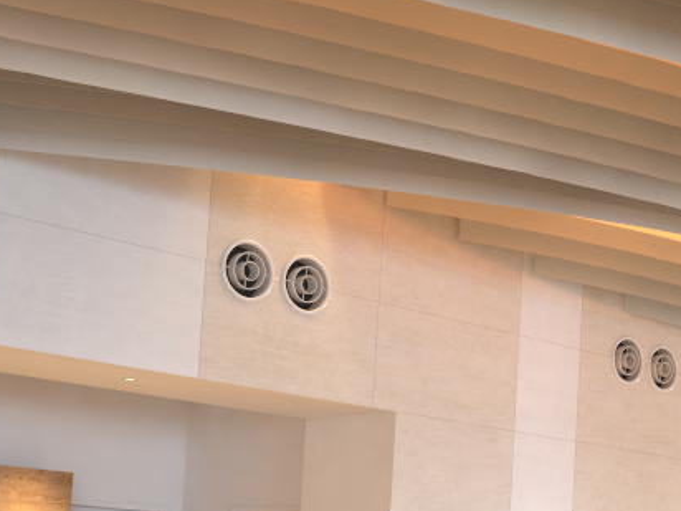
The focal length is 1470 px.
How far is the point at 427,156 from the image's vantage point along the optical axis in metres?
7.49

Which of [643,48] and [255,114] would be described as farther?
[255,114]

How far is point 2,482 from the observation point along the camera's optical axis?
32.0 ft

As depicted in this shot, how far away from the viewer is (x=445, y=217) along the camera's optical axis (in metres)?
9.43

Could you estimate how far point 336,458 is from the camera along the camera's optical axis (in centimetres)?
933

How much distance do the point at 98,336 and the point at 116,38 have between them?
197 centimetres

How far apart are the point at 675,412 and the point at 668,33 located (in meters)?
5.63

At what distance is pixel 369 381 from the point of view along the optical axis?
886cm

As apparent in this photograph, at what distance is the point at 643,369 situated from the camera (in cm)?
1046

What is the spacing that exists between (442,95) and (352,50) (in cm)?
43

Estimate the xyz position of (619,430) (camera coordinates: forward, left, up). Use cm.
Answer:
(1021, -195, -122)

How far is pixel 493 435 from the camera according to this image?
944 cm

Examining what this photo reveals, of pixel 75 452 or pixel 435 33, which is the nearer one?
pixel 435 33

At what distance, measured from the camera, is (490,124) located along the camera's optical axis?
6.84 meters

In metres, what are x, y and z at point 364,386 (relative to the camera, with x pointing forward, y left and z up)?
(8.83, -0.14, -0.77)

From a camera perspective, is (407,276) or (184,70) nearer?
(184,70)

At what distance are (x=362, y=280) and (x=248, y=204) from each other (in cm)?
87

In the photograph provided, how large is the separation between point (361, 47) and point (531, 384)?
391 centimetres

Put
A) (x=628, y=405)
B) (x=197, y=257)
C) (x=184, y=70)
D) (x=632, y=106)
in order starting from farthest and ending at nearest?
(x=628, y=405), (x=197, y=257), (x=632, y=106), (x=184, y=70)

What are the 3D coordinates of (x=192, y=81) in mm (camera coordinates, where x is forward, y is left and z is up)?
(6543, 603, 714)

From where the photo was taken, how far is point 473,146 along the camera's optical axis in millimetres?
6942

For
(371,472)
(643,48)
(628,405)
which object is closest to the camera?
(643,48)

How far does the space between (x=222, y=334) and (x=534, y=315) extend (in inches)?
97.2
